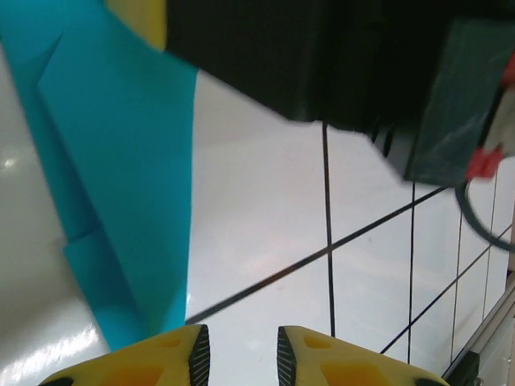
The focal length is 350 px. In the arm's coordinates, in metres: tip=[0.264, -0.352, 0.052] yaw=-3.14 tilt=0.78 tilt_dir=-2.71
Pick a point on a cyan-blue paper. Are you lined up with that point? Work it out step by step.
Cyan-blue paper: pixel (108, 102)
Spot straight below the gripper: (164, 296)
Offset right in the image ≈ -0.016 m
Offset up in the image ≈ 0.065 m
Image right, in the arm's axes = (cos(yaw), sin(yaw)) = (cos(-3.14), sin(-3.14)) = (-1.000, -0.002)
Image up, in the arm's axes = (-sin(yaw), cos(yaw)) = (0.002, -1.000)
Move = offset right × image right + offset up × image up = -0.016 × (-1.000, -0.002) + 0.065 × (0.002, -1.000) = (0.016, -0.065) m
Goal = tip + move = (0.264, -0.352) + (0.016, -0.065) = (0.280, -0.417) m
Length of the move = √(0.016² + (-0.065)²) = 0.067 m
Lined up (within 0.02 m)? 0.067 ≥ 0.02, so no
